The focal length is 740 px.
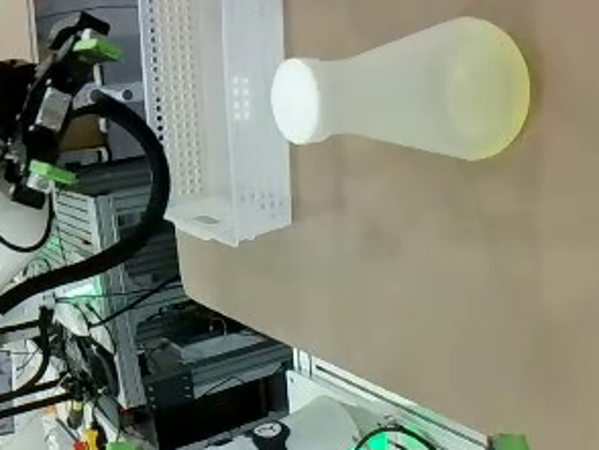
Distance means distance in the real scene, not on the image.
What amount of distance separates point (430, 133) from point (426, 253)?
18.5cm

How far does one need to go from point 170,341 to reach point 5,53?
3.385 feet

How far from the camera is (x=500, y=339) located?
562mm

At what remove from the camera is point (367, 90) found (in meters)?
0.427

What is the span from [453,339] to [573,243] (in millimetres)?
157

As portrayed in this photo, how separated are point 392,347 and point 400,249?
98mm

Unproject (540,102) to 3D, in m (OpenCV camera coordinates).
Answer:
(0.168, -0.087, 0.494)

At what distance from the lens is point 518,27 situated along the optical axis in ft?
1.630

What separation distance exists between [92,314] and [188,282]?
91.1cm

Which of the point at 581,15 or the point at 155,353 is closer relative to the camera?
the point at 581,15

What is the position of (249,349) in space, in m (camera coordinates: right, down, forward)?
(-0.159, 0.395, 2.328)

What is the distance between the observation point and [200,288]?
3.320 feet

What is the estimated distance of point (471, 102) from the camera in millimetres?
457

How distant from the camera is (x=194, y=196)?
0.916m

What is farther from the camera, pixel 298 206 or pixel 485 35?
pixel 298 206

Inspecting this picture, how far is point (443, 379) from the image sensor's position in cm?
62.5

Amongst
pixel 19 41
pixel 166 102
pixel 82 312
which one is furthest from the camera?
pixel 82 312

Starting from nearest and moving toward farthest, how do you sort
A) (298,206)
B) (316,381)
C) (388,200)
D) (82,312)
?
(388,200) < (298,206) < (316,381) < (82,312)

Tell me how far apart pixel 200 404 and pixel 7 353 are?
76.3cm

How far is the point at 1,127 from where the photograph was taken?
0.564 metres

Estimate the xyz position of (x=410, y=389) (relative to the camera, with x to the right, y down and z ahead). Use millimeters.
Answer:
(102, 150, 661)

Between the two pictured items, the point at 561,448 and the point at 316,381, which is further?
the point at 316,381

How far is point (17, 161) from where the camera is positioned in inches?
22.82
